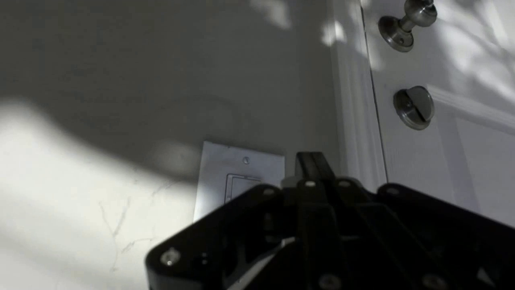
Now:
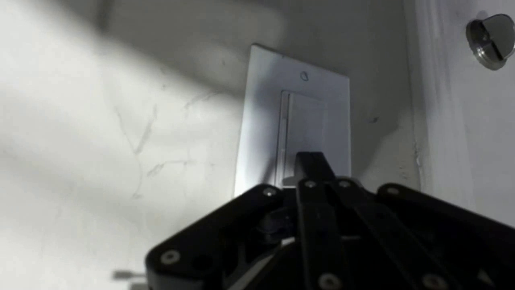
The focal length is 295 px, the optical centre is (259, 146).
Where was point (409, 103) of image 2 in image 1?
[338, 170]
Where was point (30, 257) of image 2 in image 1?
out of view
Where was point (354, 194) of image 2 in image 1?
on the gripper
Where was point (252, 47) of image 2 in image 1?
[204, 142]
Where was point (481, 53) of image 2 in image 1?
[406, 117]
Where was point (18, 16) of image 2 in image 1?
[31, 143]
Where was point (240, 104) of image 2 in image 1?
[195, 188]
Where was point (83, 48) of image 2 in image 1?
[76, 160]
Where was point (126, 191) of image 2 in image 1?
[106, 265]
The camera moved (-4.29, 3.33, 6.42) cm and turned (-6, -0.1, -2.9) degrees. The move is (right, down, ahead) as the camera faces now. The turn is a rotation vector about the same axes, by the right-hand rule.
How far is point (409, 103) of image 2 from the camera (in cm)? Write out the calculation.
Same point in image 1: (338, 170)
Lens distortion: small
Without the rotation = (338, 170) rotated by (6, 0.1, 2.9) degrees = (338, 143)
Parallax in x = 338 - 409 = -71 px
Pixels from centre = 338 - 259 = 79 px
Depth = (focal length * move right - pixels from centre * move ahead) / parallax = (295 * (-4.29) - 79 * 6.42) / (-71) = (-1265.55 - 507.18) / (-71) = -1772.73 / (-71) = 25.0 cm
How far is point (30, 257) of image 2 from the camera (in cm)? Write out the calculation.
Same point in image 1: out of view, so can't triangulate
Depth ≈ 12.9 cm
